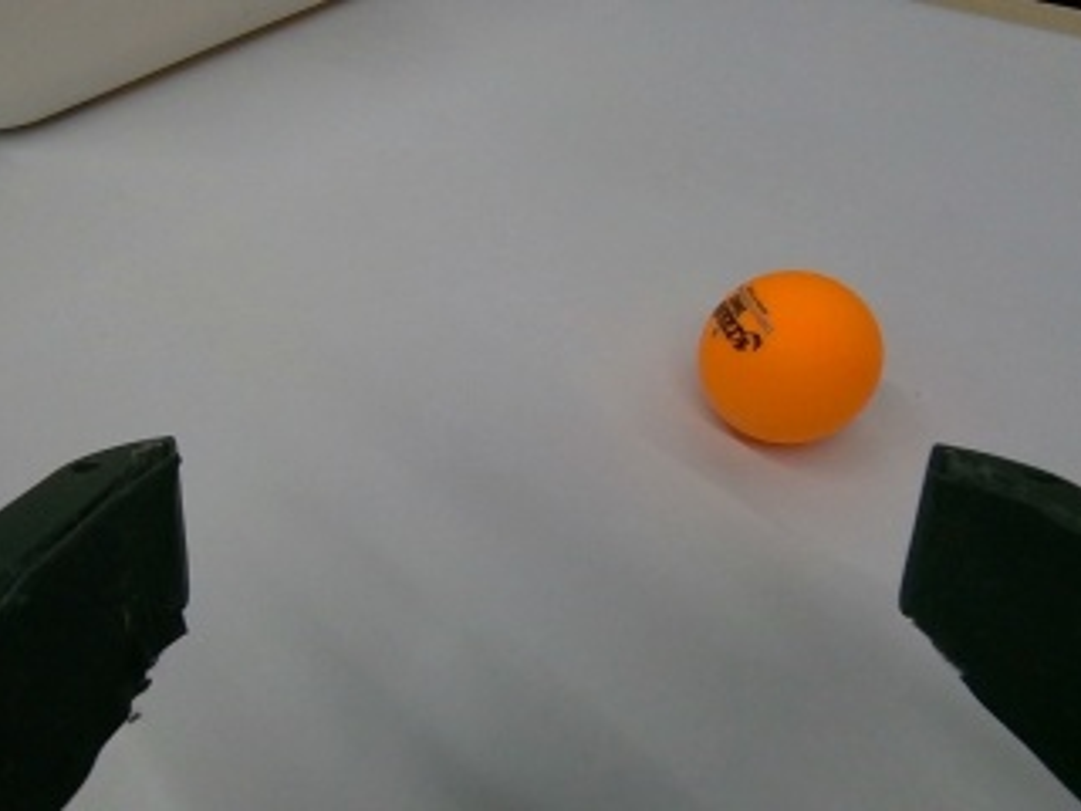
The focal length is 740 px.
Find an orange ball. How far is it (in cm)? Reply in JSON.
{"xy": [788, 346], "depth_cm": 15.4}
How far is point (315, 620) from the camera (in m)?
0.15
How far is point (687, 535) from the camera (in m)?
0.16
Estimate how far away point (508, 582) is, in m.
0.16
